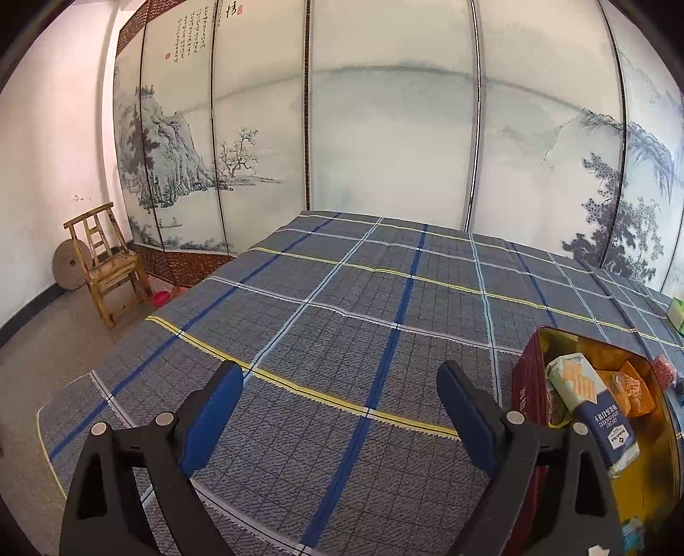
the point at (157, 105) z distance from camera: 31.6 inches.
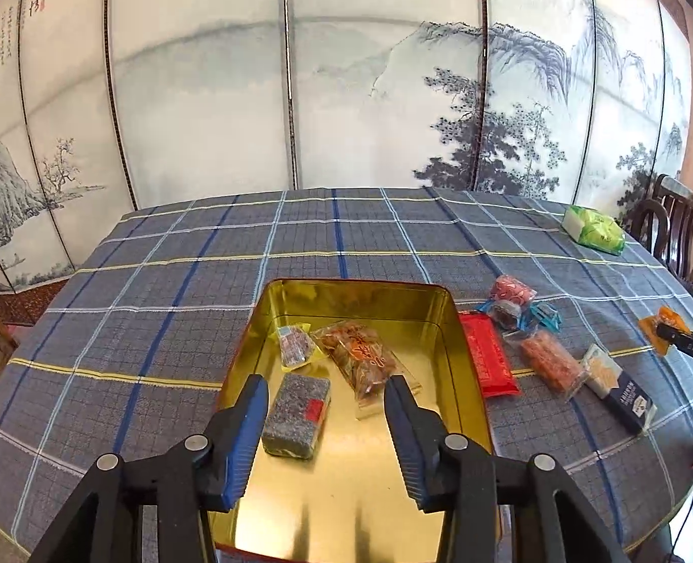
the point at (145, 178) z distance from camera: 28.6 inches.
